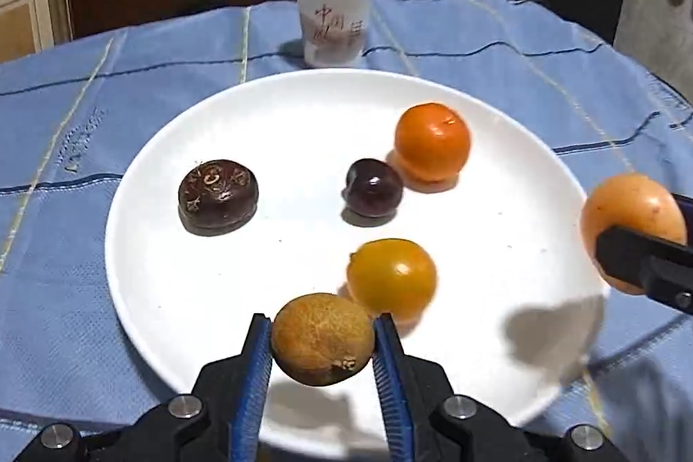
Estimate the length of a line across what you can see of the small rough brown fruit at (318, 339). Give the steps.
Physical size ≈ 2.7 cm
Endpoints: (274, 350), (372, 326)
Apparent size = √((372 - 274)² + (350 - 326)²) = 101 px
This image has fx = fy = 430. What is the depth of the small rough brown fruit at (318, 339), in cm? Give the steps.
Distance = focal length × physical size / apparent size = 430 × 2.7 / 101 = 11.5 cm
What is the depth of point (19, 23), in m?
0.847
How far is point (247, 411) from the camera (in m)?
0.081
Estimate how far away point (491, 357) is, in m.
0.173
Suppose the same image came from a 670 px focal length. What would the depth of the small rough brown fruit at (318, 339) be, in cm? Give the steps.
Distance = focal length × physical size / apparent size = 670 × 2.7 / 101 = 17.9 cm
